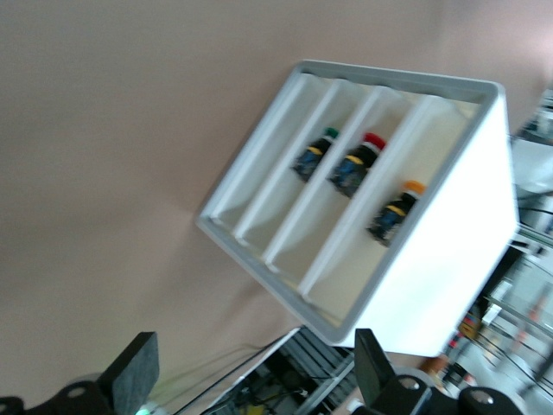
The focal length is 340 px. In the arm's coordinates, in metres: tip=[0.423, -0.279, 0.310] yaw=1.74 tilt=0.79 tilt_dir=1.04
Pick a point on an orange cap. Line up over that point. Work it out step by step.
Orange cap: pixel (416, 186)
Spot straight below the gripper: (97, 150)
Offset right in the image ~ 0.271 m
Offset up in the image ~ -0.041 m
Image right, in the arm's axes = (cos(yaw), sin(yaw)) = (cos(1.74), sin(1.74)) = (-0.168, 0.986)
Image up, in the arm's axes = (-sin(yaw), cos(yaw)) = (-0.986, -0.168)
Move = offset right * image right + offset up * image up = 0.271 * (-0.168, 0.986) + (-0.041) * (-0.986, -0.168) = (-0.005, 0.274) m
Goal = tip + move = (0.423, -0.279) + (-0.005, 0.274) = (0.418, -0.005) m
Length of the move = sqrt((-0.005)**2 + 0.274**2) = 0.274 m
Already lined up (within 0.02 m)? 0.274 >= 0.02, so no
